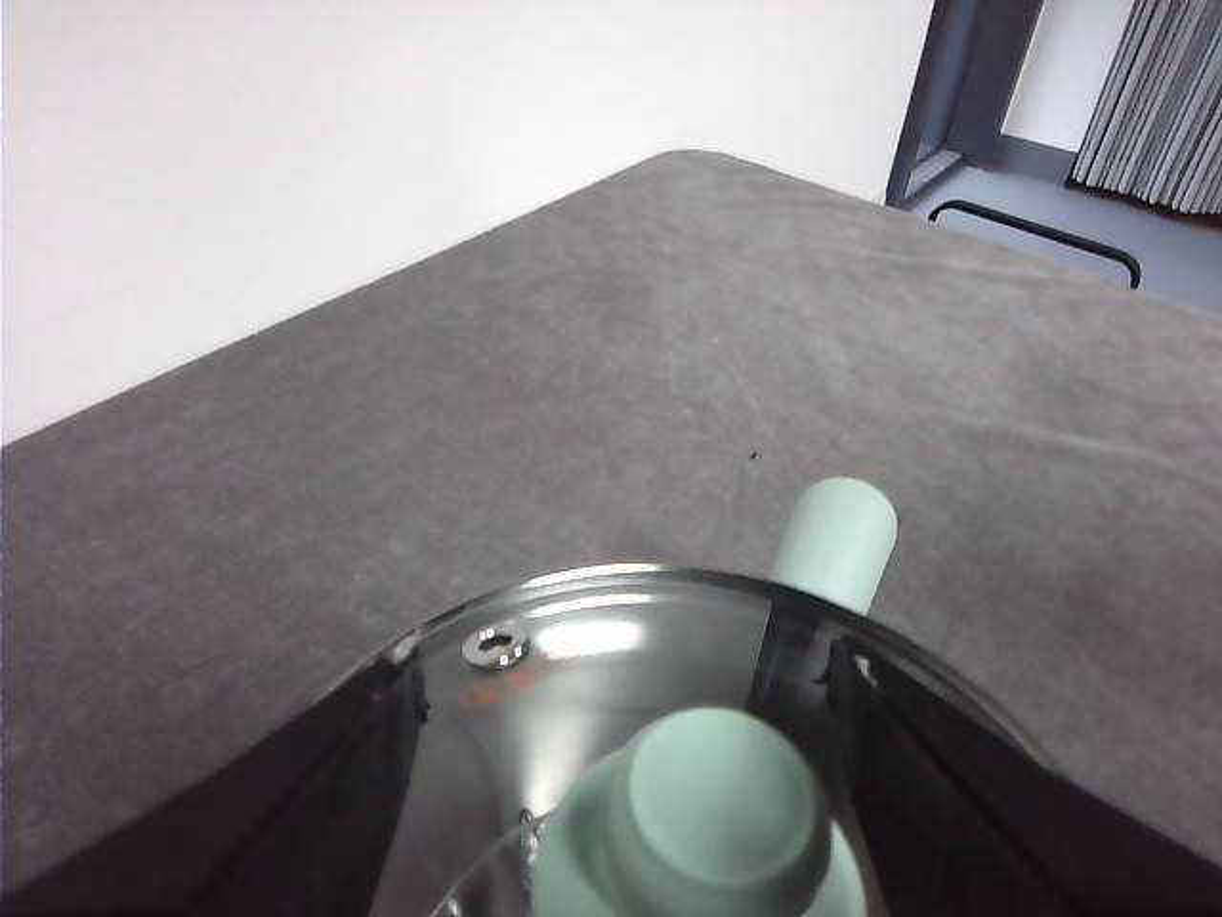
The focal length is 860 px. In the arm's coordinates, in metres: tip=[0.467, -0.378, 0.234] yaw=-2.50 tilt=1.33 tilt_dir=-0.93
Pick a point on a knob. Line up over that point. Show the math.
Knob: pixel (697, 822)
Going straight down, the gripper lands at: (631, 723)
Offset right in the image ≈ 0.008 m
Offset up in the image ≈ -0.019 m
Image right, in the arm's axes = (cos(yaw), sin(yaw)) = (cos(-2.50), sin(-2.50)) = (-0.801, -0.598)
Image up, in the arm's axes = (-sin(yaw), cos(yaw)) = (0.598, -0.801)
Move = offset right × image right + offset up × image up = 0.008 × (-0.801, -0.598) + (-0.019) × (0.598, -0.801) = (-0.018, 0.010) m
New position = tip + move = (0.467, -0.378) + (-0.018, 0.010) = (0.449, -0.368) m
Length of the move = √((-0.018)² + 0.010²) = 0.021 m
Already lined up (within 0.02 m)? 0.021 ≥ 0.02, so no
